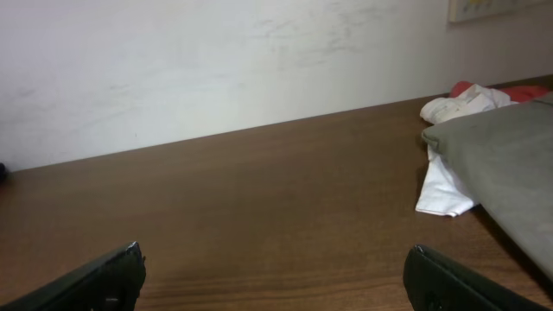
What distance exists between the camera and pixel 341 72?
1.903 ft

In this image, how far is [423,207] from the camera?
325 mm

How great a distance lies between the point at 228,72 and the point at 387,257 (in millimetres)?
451

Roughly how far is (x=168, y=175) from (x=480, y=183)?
1.560 feet

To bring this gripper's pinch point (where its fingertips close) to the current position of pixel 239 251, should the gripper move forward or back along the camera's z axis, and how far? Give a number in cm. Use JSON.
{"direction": "forward", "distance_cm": 23.1}

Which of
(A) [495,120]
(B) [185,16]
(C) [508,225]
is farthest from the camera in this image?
(B) [185,16]

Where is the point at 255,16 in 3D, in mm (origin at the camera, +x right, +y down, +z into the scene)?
(-35, -260, 527)

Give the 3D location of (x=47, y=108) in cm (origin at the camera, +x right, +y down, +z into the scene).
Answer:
(-49.7, -10.1, 61.0)

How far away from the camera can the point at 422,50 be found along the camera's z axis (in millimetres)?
563

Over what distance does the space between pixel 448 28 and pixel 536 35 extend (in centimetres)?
18.0

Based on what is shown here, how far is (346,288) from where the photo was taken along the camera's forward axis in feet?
0.858

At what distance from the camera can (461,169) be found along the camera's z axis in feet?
1.132

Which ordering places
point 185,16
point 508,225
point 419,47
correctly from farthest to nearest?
point 419,47 > point 185,16 > point 508,225

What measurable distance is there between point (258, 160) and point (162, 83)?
271 mm

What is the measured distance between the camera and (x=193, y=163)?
0.541m

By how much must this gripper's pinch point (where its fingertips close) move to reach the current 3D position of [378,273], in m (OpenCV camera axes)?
(0.100, 0.080, 0.174)

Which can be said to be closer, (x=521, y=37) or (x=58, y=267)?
(x=58, y=267)

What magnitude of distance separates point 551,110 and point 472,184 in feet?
0.615

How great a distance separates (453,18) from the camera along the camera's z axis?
0.527 m

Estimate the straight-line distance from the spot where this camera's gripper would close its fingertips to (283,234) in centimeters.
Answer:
25.0

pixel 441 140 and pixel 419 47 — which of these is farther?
pixel 419 47

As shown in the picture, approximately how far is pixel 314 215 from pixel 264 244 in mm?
73

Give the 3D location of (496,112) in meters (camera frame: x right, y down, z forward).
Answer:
(0.332, -0.062, 0.414)

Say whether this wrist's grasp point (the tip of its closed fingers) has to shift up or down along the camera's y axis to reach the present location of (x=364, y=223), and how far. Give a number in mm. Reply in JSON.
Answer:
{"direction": "down", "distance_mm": 46}

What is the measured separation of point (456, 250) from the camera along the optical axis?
0.895ft

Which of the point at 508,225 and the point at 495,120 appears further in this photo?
the point at 495,120

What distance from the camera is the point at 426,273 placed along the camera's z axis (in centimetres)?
8.2
